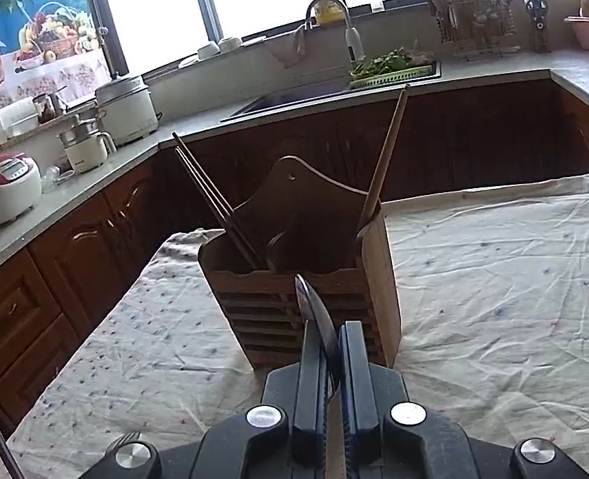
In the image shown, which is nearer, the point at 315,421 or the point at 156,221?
the point at 315,421

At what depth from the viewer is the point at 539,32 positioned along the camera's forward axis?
4.113ft

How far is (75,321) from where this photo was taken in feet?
3.856

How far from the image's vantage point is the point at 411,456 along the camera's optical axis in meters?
0.069

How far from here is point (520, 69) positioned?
1.068 meters

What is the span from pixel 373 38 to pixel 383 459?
5.954 ft

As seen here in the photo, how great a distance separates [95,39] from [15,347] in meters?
1.894

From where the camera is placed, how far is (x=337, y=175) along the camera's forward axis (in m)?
1.438

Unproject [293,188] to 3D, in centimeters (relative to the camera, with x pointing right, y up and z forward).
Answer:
(-0.1, 4.3, 36.1)

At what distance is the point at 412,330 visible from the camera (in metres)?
0.392

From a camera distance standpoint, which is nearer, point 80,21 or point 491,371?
point 491,371

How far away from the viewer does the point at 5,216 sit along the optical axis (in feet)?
3.842

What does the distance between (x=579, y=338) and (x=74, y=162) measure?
1.698 m

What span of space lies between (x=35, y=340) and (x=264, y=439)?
1.235 m

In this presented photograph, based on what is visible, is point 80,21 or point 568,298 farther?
point 80,21

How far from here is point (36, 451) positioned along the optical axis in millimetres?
360

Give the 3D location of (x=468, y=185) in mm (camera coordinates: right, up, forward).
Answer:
(568, 177, 1304)
